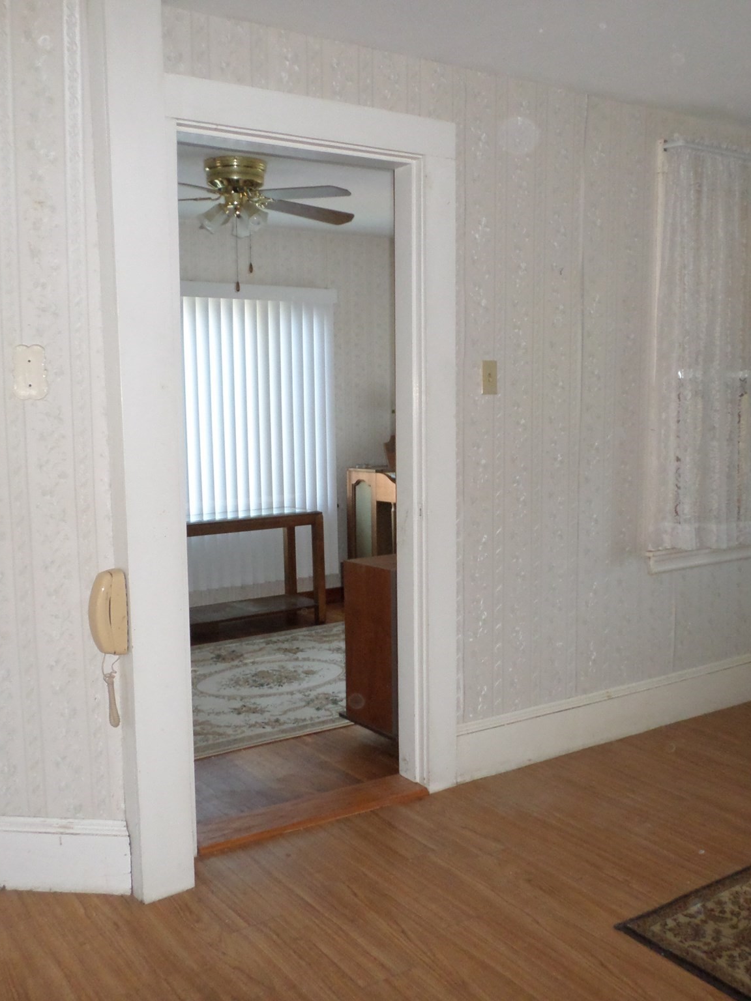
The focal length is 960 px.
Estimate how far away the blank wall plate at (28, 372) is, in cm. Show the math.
Edge pixels: (29, 345), (31, 399)
Physical span ≈ 13.7 cm
Span in pixels = √((31 - 29)² + (399 - 345)²) = 54 px
Distance from the camera = focal length × physical span / span in pixels = 960 × 13.7 / 54 = 243.6 cm
